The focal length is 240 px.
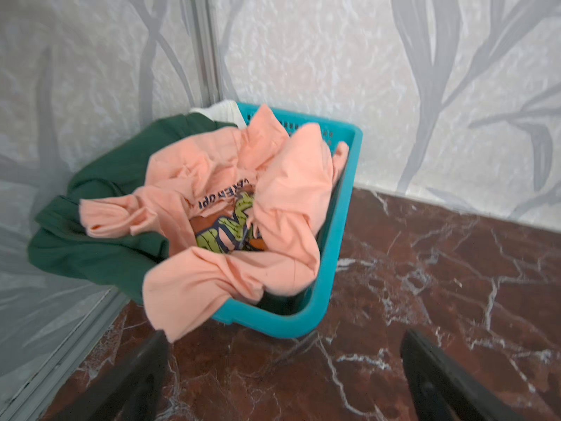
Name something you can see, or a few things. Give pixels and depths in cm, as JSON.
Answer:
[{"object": "white tee", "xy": [221, 111], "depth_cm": 42.5}, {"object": "basket", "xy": [336, 233], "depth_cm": 22.6}, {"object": "peach tee", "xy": [289, 182], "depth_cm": 24.6}, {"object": "green tee", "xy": [101, 255], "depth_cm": 19.8}]

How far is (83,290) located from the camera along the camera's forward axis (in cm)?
30.6

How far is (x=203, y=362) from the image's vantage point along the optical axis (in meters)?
0.24

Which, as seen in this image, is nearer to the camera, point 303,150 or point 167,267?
point 167,267

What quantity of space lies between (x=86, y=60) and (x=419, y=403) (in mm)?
381

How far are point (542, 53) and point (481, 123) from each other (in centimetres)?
9.6

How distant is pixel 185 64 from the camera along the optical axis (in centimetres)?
39.5

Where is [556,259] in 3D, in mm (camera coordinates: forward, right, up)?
(347, 419, -69)

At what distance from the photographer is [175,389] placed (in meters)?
0.23

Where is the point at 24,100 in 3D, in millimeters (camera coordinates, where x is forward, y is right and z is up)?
(219, -233, 93)

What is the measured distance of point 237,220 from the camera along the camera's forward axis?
323 millimetres

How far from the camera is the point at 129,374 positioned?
0.07 m

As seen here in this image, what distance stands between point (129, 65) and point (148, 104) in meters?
0.05

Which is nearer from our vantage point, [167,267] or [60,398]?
[167,267]

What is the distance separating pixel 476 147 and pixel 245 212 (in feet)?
1.31

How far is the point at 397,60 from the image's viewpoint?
355mm

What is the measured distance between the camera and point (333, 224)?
0.23 metres

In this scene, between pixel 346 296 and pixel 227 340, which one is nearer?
pixel 227 340
